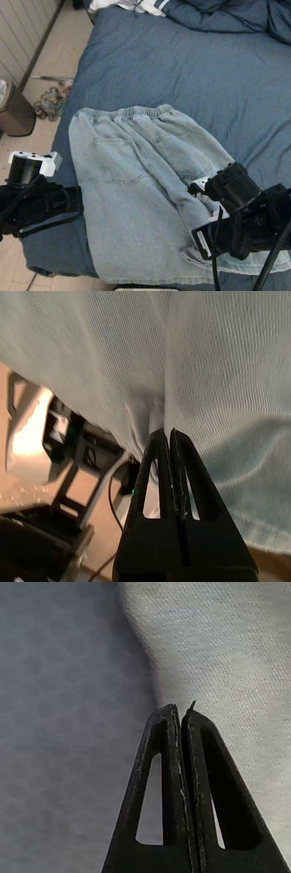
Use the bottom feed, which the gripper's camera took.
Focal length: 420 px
Point (x=271, y=633) is at a depth of 14.1 centimetres.
Point (x=108, y=813) is at a depth of 16.2 centimetres.
Out of point (x=168, y=655) and point (x=17, y=853), closest to the camera is point (x=168, y=655).
The z-distance from the camera to point (x=75, y=796) is 15.5 centimetres.
Of the two, point (x=94, y=777) and point (x=41, y=583), the farther is point (x=94, y=777).
The distance separating point (x=271, y=633) and point (x=94, y=777) is roughly 8.1 centimetres.
The actual distance between point (x=41, y=583) and point (x=108, y=813) is close to 8.7 centimetres.
